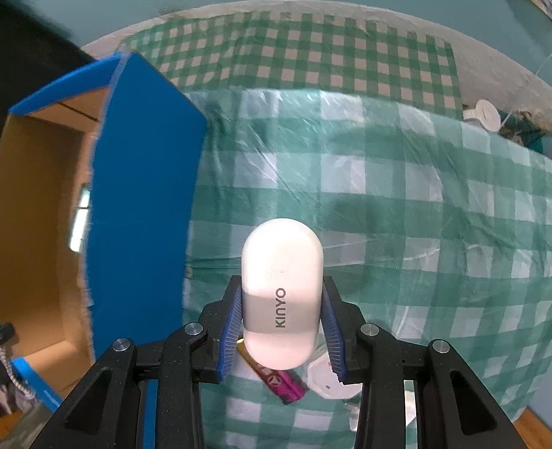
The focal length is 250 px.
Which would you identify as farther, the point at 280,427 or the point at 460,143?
the point at 280,427

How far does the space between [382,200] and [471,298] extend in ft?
0.421

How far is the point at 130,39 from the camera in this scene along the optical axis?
0.593m

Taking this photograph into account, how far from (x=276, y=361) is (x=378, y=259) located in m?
0.112

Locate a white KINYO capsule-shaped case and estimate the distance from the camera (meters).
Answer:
(282,294), 0.104 meters

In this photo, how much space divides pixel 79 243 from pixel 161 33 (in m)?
0.803

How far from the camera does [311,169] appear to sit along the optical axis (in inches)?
7.25

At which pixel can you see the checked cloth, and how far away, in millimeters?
[430, 223], 170 millimeters

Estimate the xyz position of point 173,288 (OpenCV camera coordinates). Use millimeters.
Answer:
(-82, 51, 179)

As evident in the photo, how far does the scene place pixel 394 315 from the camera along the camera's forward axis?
17.4 centimetres

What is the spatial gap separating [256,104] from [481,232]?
22.8 cm

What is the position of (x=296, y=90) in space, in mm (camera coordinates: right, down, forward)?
(17, -113, 185)

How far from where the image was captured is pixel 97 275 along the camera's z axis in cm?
9.5

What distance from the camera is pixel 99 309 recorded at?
9.6 cm

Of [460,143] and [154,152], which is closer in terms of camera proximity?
[154,152]

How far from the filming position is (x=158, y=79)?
0.382ft

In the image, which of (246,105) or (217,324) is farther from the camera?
(246,105)

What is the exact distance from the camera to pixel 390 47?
477mm

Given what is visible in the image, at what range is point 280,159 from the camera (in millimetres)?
187
